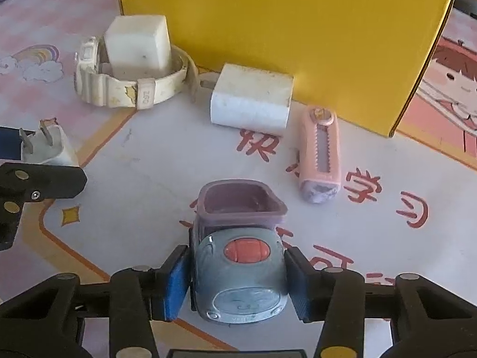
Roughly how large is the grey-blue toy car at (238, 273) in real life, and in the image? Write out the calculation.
Physical span ≈ 5.8 cm
Edges: (237, 179), (239, 324)
Span in the image = √((239 - 237)² + (324 - 179)²) = 145 px
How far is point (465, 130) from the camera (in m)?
0.250
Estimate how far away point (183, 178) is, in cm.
21.1
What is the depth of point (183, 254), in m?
0.124
